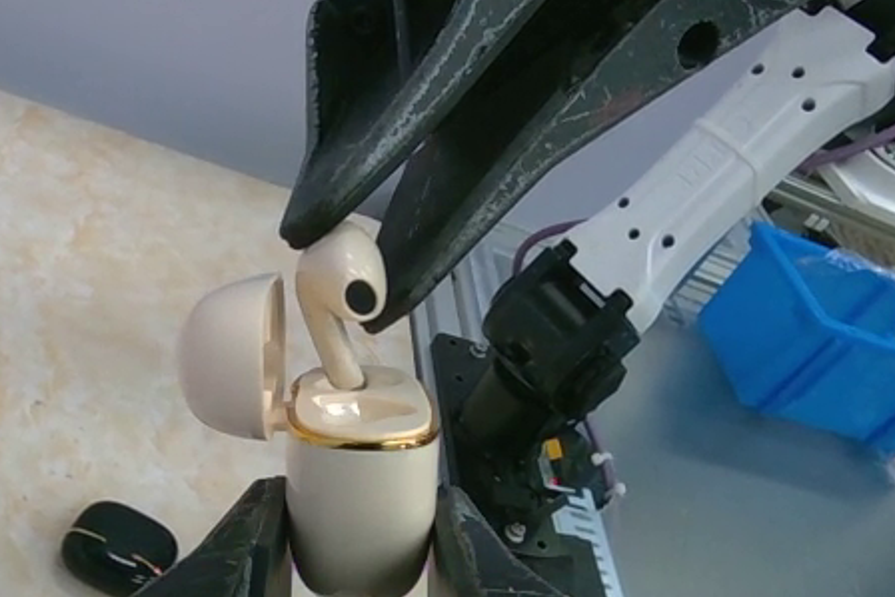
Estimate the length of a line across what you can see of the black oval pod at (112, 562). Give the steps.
Physical size ≈ 4.3 cm
Edge pixels: (96, 590), (141, 512)
Size in the image = √((141 - 96)² + (590 - 512)²) = 90 px
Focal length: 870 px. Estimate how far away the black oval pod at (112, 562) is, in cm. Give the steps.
Distance from the camera = focal length × physical size / size in the image = 870 × 4.3 / 90 = 41.6 cm
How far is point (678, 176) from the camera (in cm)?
49.3
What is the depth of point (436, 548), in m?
0.118
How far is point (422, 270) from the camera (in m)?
0.152
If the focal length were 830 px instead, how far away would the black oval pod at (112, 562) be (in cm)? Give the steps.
Distance from the camera = focal length × physical size / size in the image = 830 × 4.3 / 90 = 39.7 cm
